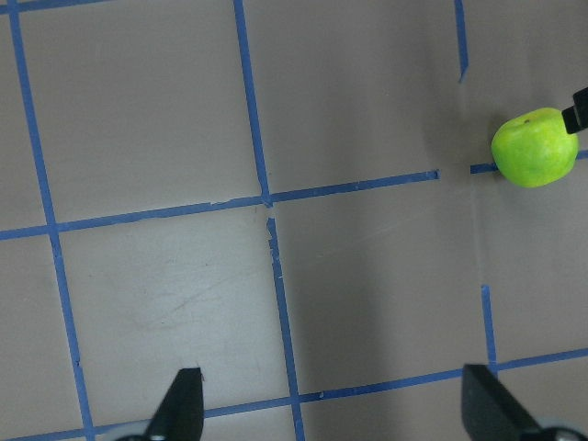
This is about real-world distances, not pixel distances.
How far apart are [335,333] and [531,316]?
0.772 feet

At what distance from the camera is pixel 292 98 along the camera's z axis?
472 mm

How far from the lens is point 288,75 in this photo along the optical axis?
46.9 cm

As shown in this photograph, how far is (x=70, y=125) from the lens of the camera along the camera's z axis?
0.461 meters

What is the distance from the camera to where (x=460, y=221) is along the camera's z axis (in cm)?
49.3

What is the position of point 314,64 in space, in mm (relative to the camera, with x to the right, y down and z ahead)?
(20, -174, 470)

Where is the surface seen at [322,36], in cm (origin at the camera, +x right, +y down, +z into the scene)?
(2.9, -20.4, 46.8)

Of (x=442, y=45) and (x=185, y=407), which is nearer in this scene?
(x=185, y=407)

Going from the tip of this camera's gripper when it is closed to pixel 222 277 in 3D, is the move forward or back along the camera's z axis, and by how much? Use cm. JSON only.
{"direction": "forward", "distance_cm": 32.3}

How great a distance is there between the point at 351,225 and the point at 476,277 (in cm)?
16.1

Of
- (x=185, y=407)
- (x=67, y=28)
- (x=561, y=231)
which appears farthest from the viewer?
(x=561, y=231)

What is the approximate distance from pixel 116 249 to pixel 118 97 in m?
0.166

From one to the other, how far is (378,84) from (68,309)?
428mm

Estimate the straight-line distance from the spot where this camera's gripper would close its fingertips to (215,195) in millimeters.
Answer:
343

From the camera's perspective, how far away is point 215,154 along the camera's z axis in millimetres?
472

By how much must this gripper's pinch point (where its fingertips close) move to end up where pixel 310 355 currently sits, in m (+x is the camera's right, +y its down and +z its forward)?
(0.003, 0.097, 0.336)

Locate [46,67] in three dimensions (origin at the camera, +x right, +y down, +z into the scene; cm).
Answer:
(-26.8, -16.6, 45.4)

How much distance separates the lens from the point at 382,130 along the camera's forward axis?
18.89 inches

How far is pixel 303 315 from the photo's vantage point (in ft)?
1.615

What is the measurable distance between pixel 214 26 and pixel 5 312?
0.392 m

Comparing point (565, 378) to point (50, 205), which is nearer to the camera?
point (50, 205)

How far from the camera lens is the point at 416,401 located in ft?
1.666

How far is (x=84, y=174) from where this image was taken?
1.528ft

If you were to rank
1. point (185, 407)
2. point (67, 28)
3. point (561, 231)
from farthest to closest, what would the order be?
1. point (561, 231)
2. point (67, 28)
3. point (185, 407)

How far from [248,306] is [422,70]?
1.085 feet

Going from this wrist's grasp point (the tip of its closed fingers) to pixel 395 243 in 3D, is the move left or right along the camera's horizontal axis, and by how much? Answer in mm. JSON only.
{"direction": "right", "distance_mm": 102}

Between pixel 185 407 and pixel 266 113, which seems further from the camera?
pixel 266 113
